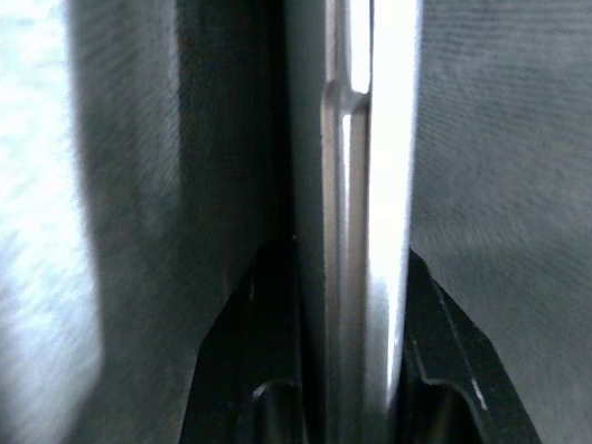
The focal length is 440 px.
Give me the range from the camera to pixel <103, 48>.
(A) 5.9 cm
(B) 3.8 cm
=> A
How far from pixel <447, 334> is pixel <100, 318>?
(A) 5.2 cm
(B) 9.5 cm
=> A
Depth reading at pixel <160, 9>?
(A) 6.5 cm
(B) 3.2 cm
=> A
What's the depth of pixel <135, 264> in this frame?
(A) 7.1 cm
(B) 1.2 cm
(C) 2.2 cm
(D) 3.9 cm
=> A
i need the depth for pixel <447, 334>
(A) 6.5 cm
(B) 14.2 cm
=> A
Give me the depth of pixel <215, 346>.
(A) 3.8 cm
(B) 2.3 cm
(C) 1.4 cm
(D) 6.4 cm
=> D
